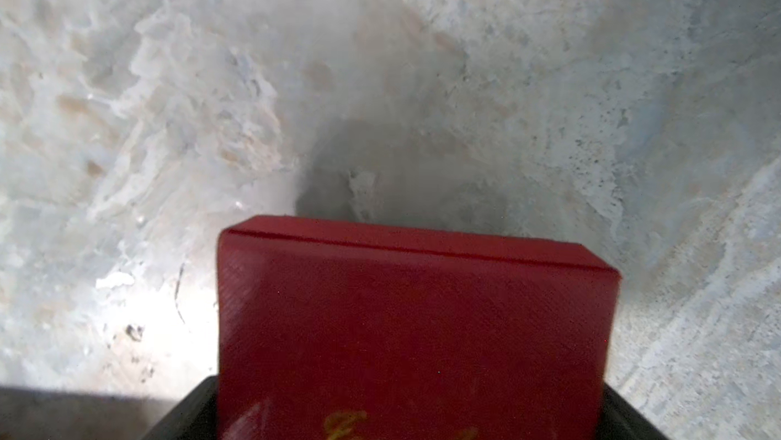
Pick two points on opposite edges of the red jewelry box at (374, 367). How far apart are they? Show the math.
True size ≈ 8.0 cm
Edge pixels: (219, 367), (604, 368)
Apparent size = √((604 − 219)² + (368 − 367)²) = 385 px
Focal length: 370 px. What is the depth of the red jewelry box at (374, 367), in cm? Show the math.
Distance = focal length × true size / apparent size = 370 × 8.0 / 385 = 7.7 cm
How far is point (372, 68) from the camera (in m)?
0.108
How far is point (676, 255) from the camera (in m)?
0.126
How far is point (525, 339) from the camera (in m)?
0.076
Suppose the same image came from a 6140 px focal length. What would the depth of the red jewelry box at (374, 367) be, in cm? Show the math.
Distance = focal length × true size / apparent size = 6140 × 8.0 / 385 = 127.6 cm
